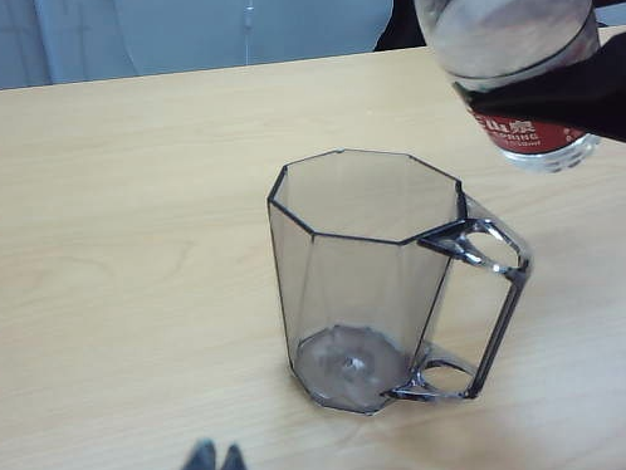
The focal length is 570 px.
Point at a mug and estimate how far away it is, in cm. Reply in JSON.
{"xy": [371, 226], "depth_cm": 27.5}
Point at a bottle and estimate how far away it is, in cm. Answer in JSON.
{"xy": [503, 0], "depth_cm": 23.4}
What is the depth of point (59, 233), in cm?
39.8
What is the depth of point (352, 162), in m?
0.265
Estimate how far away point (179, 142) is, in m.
0.522
